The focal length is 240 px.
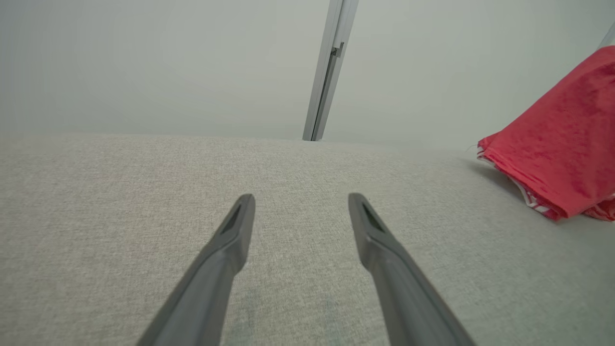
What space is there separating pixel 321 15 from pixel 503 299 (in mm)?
606

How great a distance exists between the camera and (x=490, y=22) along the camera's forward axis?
0.647 m

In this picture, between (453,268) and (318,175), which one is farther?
(318,175)

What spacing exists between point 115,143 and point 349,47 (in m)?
0.555

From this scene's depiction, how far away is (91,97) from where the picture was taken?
482 millimetres

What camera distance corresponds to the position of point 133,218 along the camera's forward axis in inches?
6.65

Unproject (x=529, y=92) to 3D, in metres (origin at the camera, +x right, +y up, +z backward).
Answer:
(0.823, 0.338, -0.838)

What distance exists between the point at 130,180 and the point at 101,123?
460 mm

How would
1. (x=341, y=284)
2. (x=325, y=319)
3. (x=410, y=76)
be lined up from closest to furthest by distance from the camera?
(x=325, y=319)
(x=341, y=284)
(x=410, y=76)

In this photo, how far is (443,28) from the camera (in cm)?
62.5

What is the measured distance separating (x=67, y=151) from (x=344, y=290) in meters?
0.306

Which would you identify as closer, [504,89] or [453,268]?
[453,268]

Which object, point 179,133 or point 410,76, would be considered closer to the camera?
point 179,133

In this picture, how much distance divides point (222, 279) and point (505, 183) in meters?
0.460

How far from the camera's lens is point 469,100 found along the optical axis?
2.584 ft

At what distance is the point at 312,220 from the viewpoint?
0.202 m

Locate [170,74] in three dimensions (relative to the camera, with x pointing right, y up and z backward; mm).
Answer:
(-302, 241, -507)

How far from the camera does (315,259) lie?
0.169 meters

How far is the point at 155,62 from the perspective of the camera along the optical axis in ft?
1.593

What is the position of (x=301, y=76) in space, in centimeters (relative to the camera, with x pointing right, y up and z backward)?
(-1.6, 27.3, -59.6)

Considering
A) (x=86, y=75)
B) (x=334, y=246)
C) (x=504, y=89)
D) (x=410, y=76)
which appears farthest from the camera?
(x=504, y=89)

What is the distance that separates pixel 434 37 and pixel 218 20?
0.559 metres

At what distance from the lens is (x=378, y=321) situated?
0.141 m
